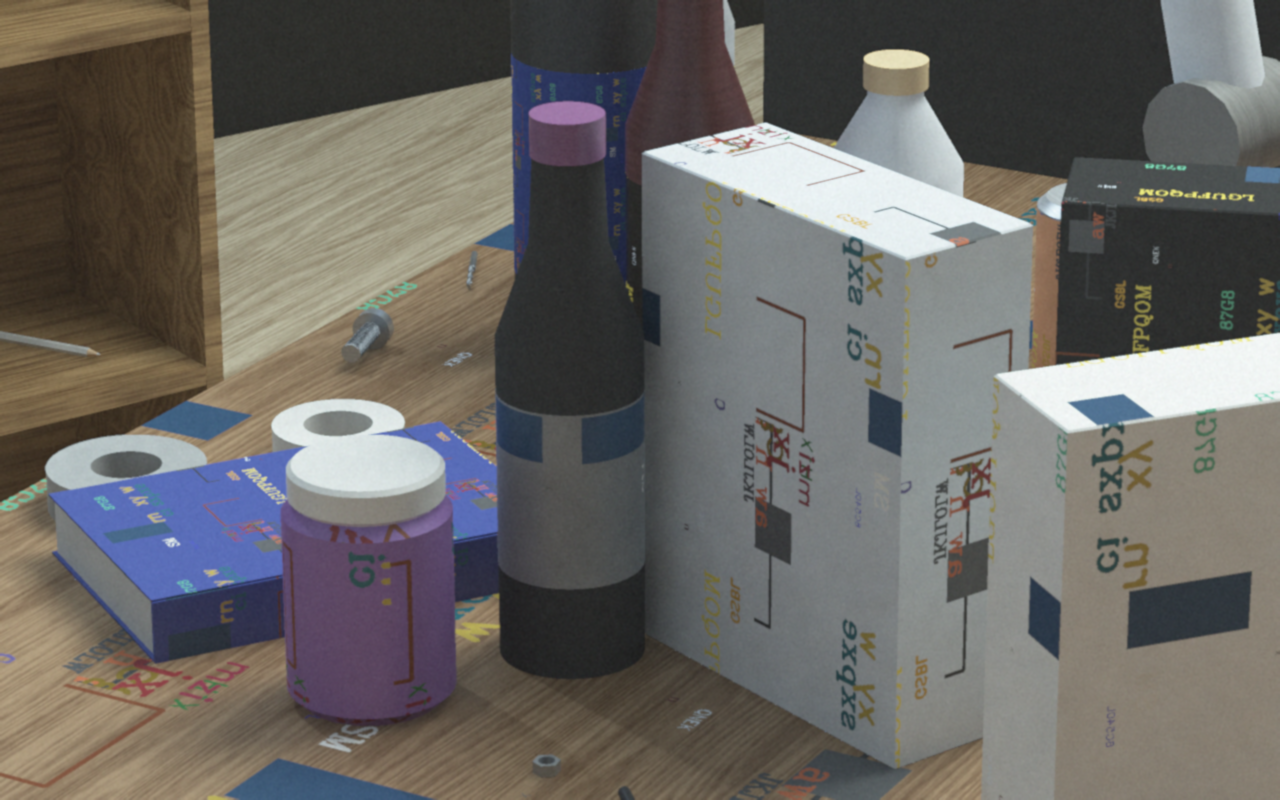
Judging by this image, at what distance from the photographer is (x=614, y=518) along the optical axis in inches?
65.98

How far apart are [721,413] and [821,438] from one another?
63 millimetres

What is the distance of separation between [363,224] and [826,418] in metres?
2.888

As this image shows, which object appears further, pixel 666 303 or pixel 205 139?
pixel 205 139

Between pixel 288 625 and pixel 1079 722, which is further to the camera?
pixel 288 625

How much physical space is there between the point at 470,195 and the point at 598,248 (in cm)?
290.9

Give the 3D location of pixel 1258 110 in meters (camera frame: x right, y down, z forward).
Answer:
(0.292, -0.137, 1.972)

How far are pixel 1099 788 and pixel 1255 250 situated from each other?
0.341 m

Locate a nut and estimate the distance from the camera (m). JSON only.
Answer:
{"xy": [546, 766], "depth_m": 1.611}

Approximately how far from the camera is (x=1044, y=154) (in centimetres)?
240.4

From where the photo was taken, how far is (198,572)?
172.7 cm

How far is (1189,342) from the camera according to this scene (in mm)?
1756

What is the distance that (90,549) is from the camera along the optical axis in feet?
5.811

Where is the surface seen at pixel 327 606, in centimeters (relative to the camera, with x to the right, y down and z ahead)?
(-12.2, 8.1, 163.4)

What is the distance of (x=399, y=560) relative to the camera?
5.336ft

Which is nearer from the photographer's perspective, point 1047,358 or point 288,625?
point 288,625

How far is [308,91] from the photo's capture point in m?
4.794

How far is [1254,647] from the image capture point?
147.9cm
